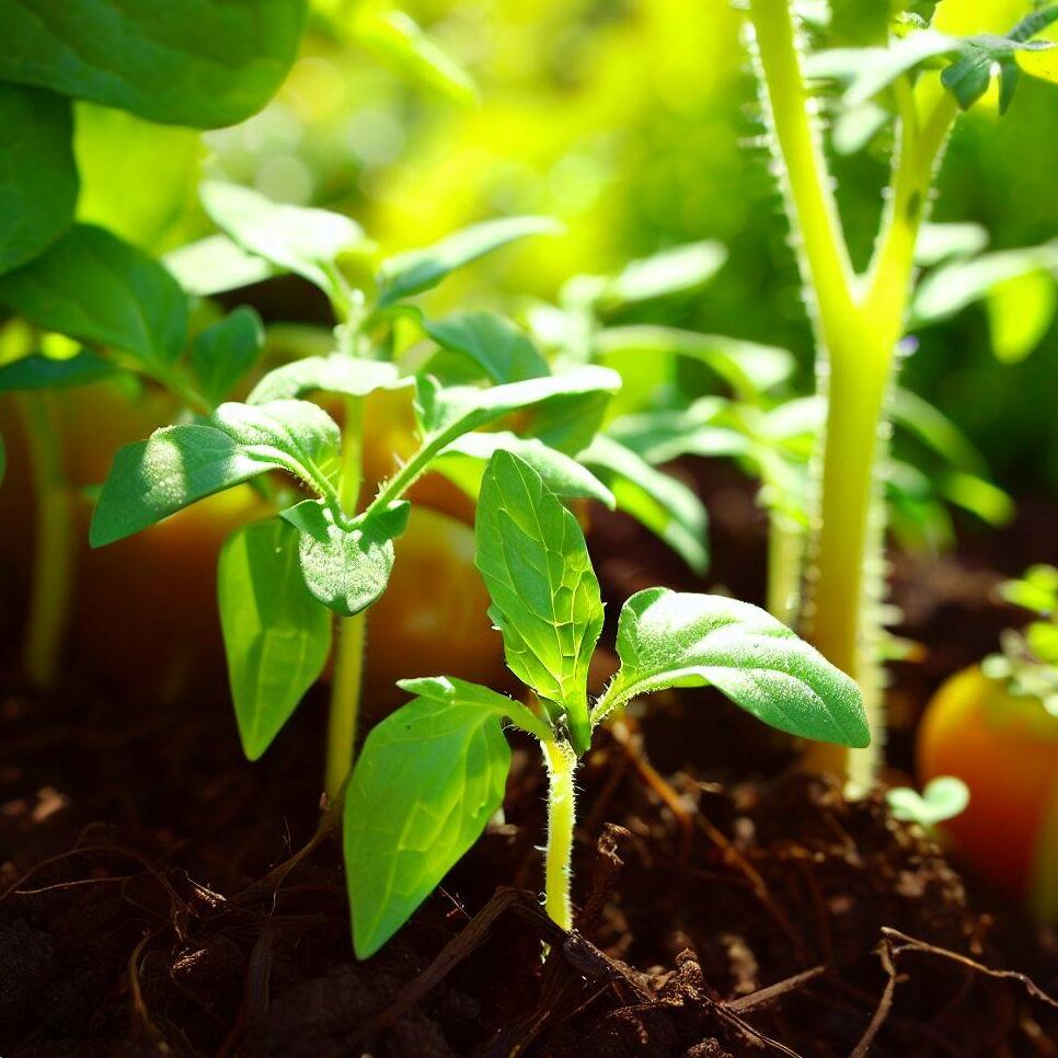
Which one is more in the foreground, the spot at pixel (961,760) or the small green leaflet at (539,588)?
The small green leaflet at (539,588).
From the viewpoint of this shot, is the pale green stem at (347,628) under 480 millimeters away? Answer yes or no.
Yes.
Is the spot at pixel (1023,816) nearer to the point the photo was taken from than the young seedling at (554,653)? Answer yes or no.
No.
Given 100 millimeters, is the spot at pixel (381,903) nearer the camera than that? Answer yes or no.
No.
